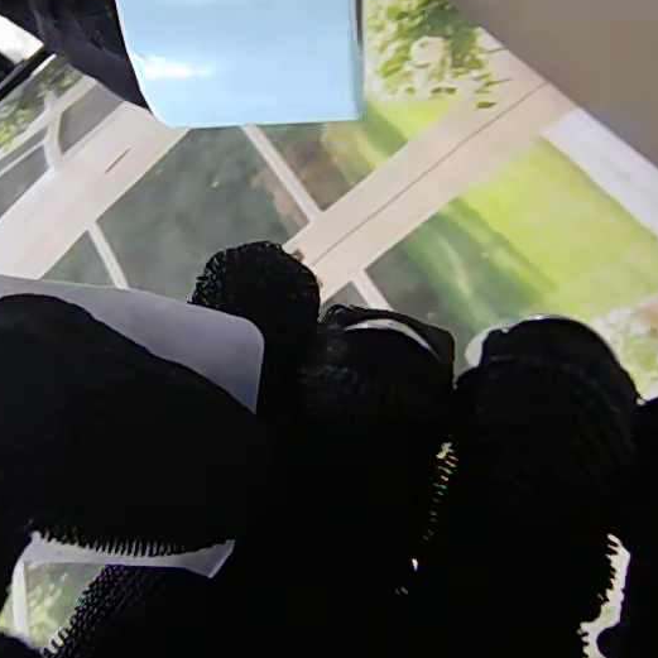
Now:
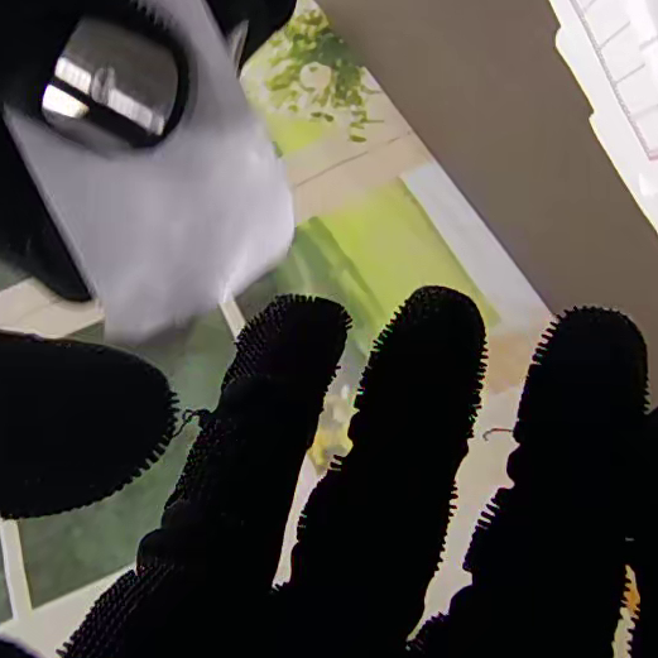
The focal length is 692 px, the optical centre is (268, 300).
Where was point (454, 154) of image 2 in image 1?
[598, 96]
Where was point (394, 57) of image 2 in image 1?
[510, 7]
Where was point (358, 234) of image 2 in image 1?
[506, 205]
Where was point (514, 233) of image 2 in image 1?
out of view
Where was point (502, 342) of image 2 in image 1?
out of view
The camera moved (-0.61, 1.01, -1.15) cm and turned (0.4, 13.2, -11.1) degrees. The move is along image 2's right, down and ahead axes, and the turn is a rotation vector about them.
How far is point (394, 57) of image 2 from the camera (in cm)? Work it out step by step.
Same point in image 1: (510, 7)
Lens distortion: small
Corrected for the turn = (510, 7) rotated by (-0.4, -13.2, 11.1) degrees = (389, 64)
Disparity in y = 64 − 57 = 7 px, too small to triangulate
Depth by eye ≈ 56.3 cm
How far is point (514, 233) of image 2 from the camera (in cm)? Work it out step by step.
Same point in image 1: out of view, so can't triangulate
Depth by eye ≈ 50.4 cm
